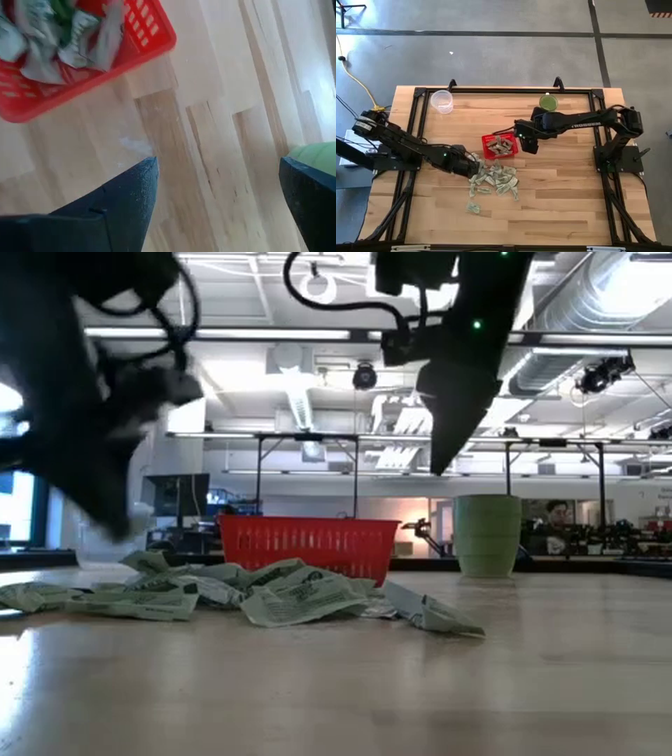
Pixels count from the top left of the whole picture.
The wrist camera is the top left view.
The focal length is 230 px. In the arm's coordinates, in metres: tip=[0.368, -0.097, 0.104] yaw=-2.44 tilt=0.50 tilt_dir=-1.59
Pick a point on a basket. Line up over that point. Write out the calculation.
Basket: at (14, 105)
Going straight down, the gripper lands at: (170, 147)
Offset right in the picture: about -0.104 m
Offset up in the picture: about 0.030 m
Picture right, in the arm's axes = (cos(yaw), sin(yaw)) = (cos(-2.44), sin(-2.44)) = (-0.764, -0.645)
Picture up, in the arm's axes = (-sin(yaw), cos(yaw)) = (0.645, -0.764)
Move = offset right * picture right + offset up * picture up = -0.104 * (-0.764, -0.645) + 0.030 * (0.645, -0.764) = (0.099, 0.044) m
Target = tip + move = (0.368, -0.097) + (0.099, 0.044) = (0.467, -0.053) m
Distance to move = sqrt(0.099^2 + 0.044^2) = 0.108 m
Lined up before moving (within 0.02 m)? 0.108 >= 0.02, so no
